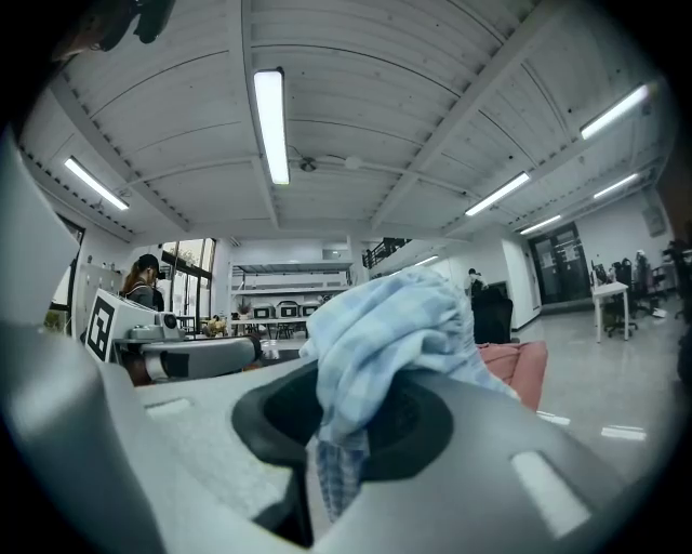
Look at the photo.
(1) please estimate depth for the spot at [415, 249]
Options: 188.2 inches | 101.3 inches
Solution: 188.2 inches
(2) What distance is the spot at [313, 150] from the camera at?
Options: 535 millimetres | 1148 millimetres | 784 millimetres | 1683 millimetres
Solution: 1683 millimetres
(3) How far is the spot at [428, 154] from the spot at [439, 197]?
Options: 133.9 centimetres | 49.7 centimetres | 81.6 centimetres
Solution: 133.9 centimetres
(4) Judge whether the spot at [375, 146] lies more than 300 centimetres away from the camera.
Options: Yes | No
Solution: No
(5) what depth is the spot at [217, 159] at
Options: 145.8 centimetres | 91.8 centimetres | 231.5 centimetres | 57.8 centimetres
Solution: 145.8 centimetres
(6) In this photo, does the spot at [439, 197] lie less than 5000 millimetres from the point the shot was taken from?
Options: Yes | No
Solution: Yes
